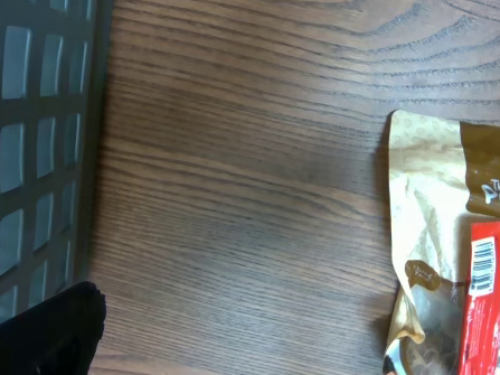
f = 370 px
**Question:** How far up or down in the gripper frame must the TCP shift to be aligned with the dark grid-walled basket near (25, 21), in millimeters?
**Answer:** Go 64 millimeters up.

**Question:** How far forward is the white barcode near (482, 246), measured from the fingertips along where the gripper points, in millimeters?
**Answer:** About 96 millimeters.

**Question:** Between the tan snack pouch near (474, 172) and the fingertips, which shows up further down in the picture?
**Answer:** In the picture, the fingertips appear further down.

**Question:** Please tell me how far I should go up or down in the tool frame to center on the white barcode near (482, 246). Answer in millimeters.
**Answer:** It's 54 millimeters down in the gripper's frame.

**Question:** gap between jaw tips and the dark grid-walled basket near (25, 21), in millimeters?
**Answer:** I estimate 145 millimeters.

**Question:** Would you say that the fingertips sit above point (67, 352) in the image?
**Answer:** Yes.

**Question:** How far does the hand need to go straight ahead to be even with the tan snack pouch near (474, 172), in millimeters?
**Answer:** Close to 123 millimeters.

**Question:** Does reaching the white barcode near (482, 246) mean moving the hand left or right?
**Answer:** Should be right.

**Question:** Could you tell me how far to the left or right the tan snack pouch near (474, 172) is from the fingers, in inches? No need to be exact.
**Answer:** It's 4 inches right.

